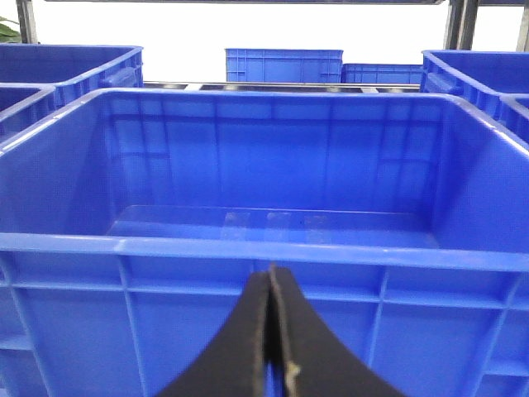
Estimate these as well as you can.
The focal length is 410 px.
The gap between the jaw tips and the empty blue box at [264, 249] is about 98 mm.
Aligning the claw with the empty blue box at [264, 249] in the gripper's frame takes 2 mm to the left and 34 mm down.
